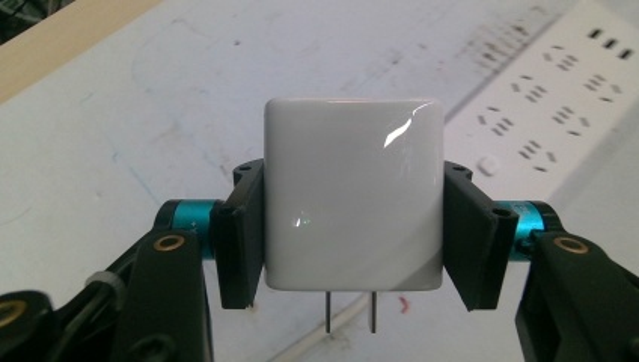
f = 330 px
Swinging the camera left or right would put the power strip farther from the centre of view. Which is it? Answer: left
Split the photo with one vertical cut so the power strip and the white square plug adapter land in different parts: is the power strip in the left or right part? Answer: right
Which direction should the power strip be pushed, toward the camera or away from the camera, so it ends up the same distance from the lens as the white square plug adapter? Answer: toward the camera
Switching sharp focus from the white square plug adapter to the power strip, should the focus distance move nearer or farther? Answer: farther
